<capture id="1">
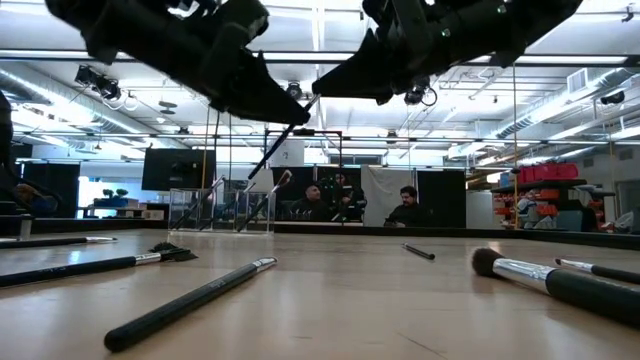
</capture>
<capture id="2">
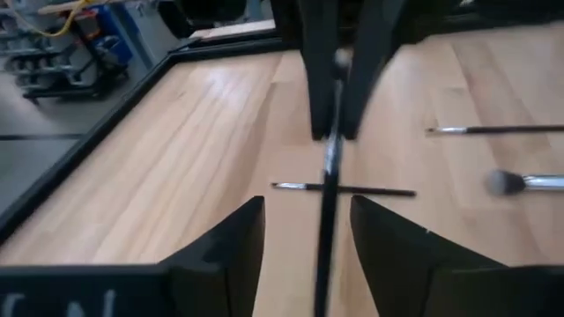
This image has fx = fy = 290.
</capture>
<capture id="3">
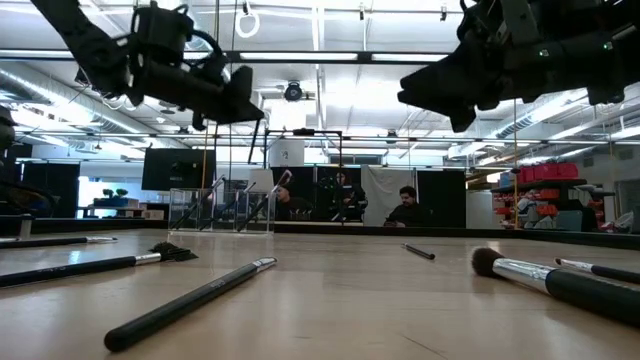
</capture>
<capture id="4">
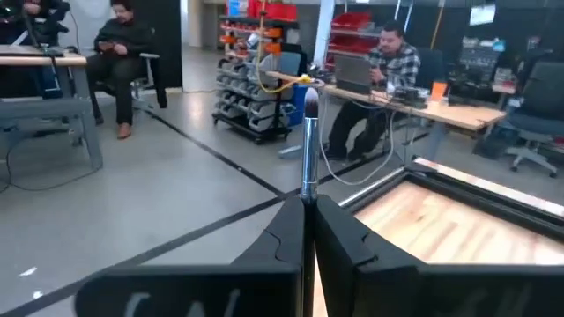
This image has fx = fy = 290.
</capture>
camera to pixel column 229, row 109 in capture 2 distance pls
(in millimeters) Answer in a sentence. The z-distance from the camera to pixel column 229, row 109 in capture 2 is 433 mm.
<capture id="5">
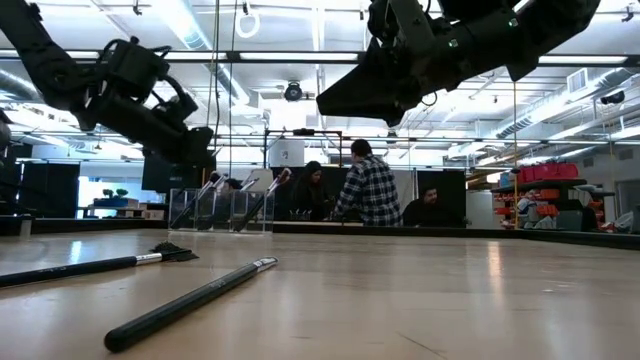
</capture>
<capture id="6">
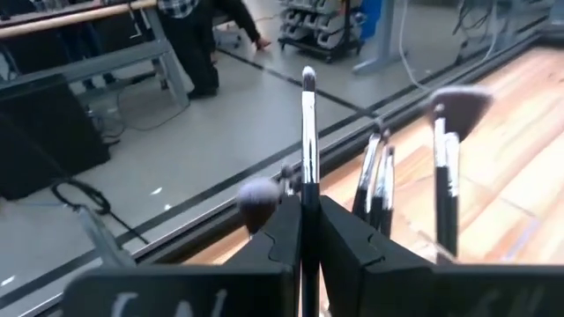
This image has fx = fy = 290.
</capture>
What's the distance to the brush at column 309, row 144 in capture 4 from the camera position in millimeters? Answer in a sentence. The brush at column 309, row 144 in capture 4 has a depth from the camera of 104 mm.
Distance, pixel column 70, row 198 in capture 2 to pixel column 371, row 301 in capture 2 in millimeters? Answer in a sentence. Measured in 3D, the distance from pixel column 70, row 198 in capture 2 to pixel column 371, row 301 in capture 2 is 370 mm.
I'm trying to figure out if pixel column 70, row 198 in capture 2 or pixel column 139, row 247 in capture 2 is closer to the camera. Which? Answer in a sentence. Of pixel column 139, row 247 in capture 2 and pixel column 70, row 198 in capture 2, the one nearer the lens is pixel column 139, row 247 in capture 2.
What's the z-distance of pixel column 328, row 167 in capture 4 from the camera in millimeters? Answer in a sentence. Pixel column 328, row 167 in capture 4 sits 2593 mm from the camera.
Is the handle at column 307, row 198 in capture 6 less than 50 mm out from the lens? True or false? False
